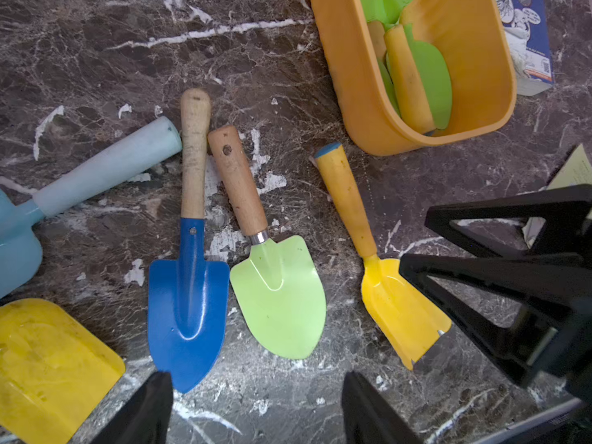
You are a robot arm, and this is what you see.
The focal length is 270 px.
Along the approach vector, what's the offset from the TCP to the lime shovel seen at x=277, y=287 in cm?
12.8 centimeters

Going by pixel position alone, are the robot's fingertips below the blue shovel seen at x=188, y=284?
yes

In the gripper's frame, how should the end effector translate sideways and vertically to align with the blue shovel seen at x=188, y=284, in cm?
left: 5.2 centimeters, down: 4.1 centimeters

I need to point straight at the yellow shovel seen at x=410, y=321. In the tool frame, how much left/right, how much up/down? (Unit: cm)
right: 14.7 centimeters, down: 10.1 centimeters

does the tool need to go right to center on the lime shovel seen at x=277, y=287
yes

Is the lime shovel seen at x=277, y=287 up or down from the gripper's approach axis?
down

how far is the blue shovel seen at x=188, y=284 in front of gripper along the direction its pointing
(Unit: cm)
10.9 centimeters

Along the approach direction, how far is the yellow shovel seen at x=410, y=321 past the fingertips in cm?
13.4 centimeters

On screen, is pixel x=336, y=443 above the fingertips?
no

